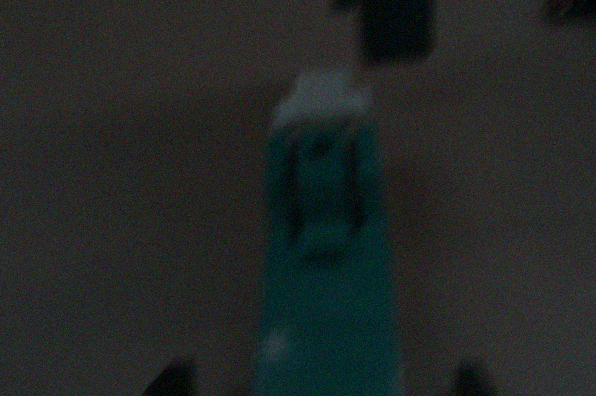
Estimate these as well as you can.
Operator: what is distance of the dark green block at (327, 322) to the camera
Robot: approx. 5.3 inches
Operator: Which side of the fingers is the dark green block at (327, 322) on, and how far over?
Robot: right 0.1 inches
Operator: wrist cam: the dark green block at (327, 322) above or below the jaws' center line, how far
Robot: up 1.4 inches
